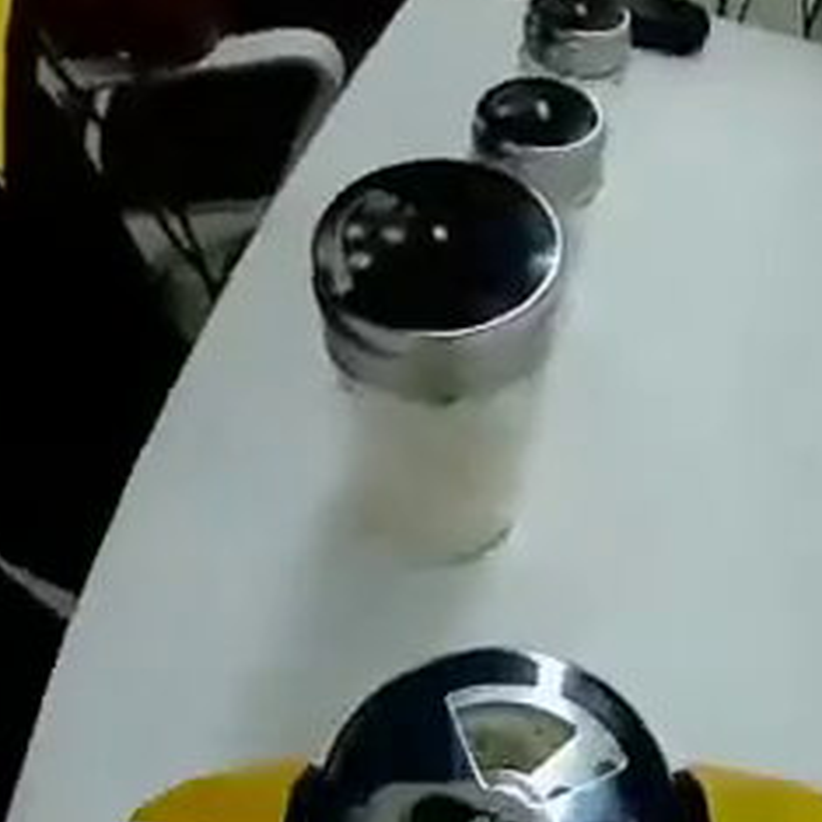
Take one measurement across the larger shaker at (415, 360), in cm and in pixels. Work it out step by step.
True size ≈ 4.3 cm
Edge pixels: (334, 360), (540, 360)
Size in pixels = 540 - 334 = 206 px
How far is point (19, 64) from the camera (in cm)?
12.1
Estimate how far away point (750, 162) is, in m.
0.362
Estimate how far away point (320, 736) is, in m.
0.212
